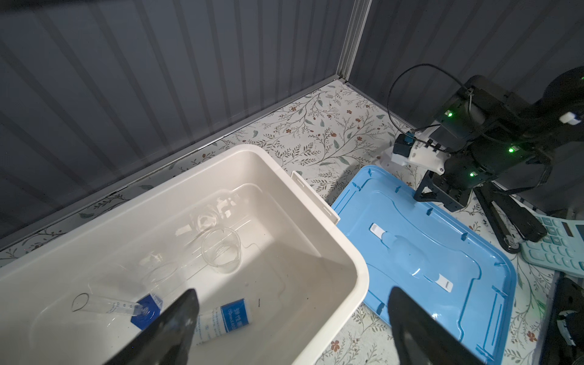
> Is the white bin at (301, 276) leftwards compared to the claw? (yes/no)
No
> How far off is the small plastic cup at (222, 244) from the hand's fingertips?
12.7 in
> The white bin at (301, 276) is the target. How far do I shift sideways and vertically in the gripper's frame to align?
Right by 0.8 in and down by 8.5 in
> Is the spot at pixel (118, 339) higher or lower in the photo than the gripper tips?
Lower
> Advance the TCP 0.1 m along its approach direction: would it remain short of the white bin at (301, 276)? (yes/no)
Yes
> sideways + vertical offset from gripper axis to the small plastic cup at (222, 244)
Left by 5.0 in and down by 7.1 in
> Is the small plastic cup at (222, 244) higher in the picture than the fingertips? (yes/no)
Yes
